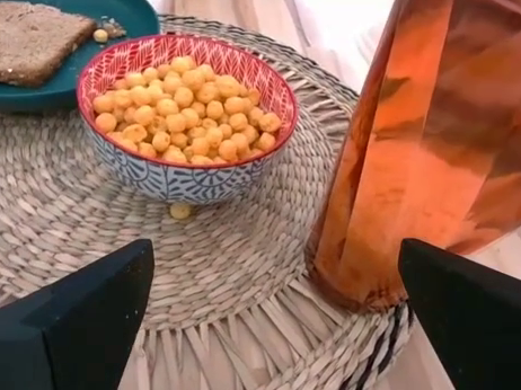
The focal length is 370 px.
the cup at x=464, y=142 L/R of the jaws: right
tool-frame up/down offset to the cup at x=464, y=142 (cm): up by 3.0
forward reach from fingertips to the cup at x=464, y=142 (cm): 1.6
